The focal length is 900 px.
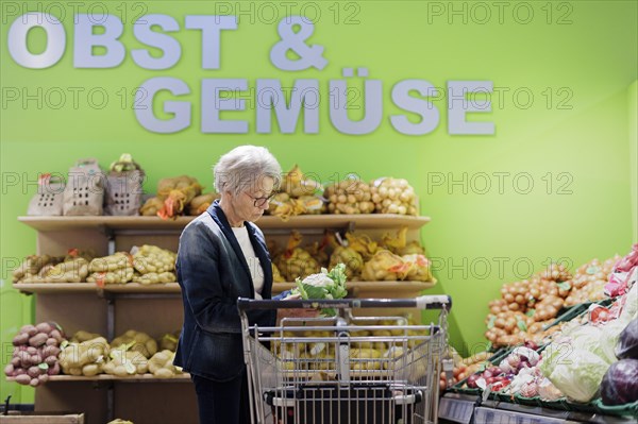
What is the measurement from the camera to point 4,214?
6.91 metres

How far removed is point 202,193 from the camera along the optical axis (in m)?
6.65

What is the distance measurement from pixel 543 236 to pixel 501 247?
0.35m

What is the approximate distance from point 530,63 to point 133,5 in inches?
125

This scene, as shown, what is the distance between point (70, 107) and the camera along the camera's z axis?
700cm

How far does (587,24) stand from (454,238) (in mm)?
2042

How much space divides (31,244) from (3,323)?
24.5 inches

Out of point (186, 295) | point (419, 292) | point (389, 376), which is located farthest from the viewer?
point (419, 292)

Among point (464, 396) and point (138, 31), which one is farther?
point (138, 31)

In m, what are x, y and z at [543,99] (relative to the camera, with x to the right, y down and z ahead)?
(1.79, -0.90, 7.14)

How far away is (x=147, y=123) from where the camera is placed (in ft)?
22.9

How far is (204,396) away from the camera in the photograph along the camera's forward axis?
3680mm

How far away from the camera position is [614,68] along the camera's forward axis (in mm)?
7180

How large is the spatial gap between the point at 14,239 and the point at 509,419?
13.8 feet

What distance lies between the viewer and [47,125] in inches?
275

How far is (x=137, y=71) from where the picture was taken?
7.03 meters

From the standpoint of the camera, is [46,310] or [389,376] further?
[46,310]

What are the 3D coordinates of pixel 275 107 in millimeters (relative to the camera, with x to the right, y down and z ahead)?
(-336, -812, 7008)

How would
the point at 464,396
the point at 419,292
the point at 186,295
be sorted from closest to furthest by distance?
1. the point at 186,295
2. the point at 464,396
3. the point at 419,292

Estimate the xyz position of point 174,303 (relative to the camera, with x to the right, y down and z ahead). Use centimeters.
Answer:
(-108, 68, 673)

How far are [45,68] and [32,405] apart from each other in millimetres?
2578

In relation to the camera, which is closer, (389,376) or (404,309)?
(389,376)

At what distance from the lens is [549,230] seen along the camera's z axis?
7035 mm
